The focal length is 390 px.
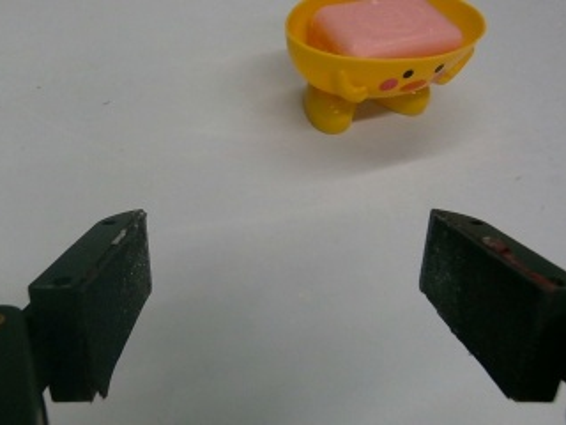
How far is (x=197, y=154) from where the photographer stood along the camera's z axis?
21.8 cm

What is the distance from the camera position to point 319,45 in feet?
0.735

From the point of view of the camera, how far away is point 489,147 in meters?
0.264

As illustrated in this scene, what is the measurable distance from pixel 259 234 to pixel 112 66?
0.158 meters

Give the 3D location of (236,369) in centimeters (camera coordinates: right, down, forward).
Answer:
(-2.0, 6.5, 15.9)

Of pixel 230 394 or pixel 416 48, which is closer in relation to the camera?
pixel 230 394

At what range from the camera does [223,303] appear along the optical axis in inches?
6.81

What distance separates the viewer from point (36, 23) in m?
0.258

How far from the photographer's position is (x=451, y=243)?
0.300 feet

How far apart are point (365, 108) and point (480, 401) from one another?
0.590 ft

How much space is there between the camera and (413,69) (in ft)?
0.680

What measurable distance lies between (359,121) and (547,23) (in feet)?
0.832

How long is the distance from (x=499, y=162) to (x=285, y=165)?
5.57 inches

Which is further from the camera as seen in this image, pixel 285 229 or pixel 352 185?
pixel 352 185

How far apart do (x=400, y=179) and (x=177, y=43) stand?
0.182 meters

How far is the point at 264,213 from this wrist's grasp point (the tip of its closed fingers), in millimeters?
91

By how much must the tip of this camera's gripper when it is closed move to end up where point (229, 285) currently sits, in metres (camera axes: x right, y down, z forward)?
(-0.025, 0.027, 0.064)

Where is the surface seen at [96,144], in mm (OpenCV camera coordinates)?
(-106, -39, 210)

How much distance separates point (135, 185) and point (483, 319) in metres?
0.171

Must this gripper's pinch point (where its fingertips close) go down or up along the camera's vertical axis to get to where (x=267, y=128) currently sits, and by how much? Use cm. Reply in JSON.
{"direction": "up", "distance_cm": 6.0}

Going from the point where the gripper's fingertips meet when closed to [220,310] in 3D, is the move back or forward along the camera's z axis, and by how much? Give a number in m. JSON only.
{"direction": "forward", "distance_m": 0.057}

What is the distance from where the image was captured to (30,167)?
194 millimetres

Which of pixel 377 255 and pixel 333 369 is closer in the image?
pixel 333 369

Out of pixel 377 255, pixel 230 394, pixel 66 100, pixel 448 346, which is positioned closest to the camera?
pixel 230 394

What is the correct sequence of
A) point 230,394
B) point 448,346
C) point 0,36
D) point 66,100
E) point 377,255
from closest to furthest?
point 230,394, point 448,346, point 377,255, point 66,100, point 0,36

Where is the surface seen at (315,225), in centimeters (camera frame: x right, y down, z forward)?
(1.7, 0.7, 20.5)

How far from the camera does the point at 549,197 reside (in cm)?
24.8
